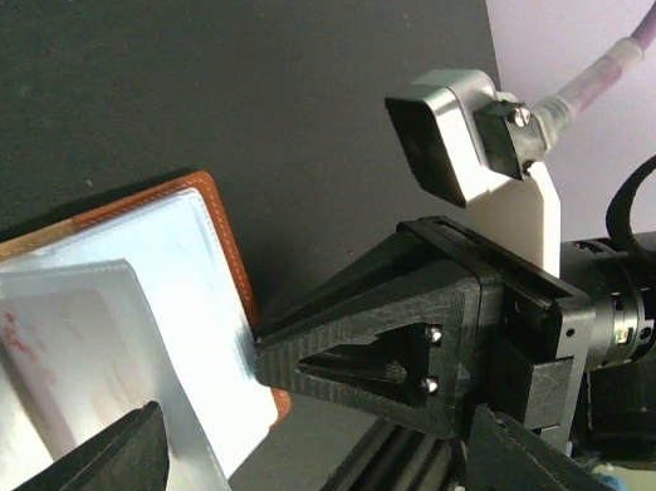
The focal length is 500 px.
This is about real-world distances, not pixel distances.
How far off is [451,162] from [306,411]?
0.413 ft

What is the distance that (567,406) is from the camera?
16.2cm

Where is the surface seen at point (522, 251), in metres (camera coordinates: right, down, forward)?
(0.072, 0.002, 0.184)

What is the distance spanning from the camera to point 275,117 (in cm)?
22.5

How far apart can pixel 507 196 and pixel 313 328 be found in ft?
0.276

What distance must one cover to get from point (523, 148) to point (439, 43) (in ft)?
0.977

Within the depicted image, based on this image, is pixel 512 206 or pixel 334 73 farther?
pixel 334 73

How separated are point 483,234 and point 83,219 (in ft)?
0.472

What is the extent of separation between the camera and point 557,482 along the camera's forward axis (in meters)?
0.063

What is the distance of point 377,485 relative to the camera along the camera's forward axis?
27.2cm

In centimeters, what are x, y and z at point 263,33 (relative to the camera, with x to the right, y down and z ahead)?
(-2.9, -9.6, 22.5)

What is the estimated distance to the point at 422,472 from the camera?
0.309m

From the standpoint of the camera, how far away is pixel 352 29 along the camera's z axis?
0.296 m

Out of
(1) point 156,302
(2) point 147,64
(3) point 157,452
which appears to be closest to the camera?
(3) point 157,452

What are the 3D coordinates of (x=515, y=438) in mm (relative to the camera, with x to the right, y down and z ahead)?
(30, 31, 77)

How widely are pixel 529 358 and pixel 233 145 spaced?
13.5 centimetres

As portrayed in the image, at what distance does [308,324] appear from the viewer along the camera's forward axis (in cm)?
17.3

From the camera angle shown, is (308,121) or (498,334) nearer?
(498,334)

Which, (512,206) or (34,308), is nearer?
(34,308)

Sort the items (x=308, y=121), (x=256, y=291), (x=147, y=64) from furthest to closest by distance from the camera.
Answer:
(x=308, y=121) > (x=256, y=291) > (x=147, y=64)

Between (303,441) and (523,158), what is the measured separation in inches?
5.77

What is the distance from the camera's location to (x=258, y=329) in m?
0.182

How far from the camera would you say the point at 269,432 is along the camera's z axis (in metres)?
0.197
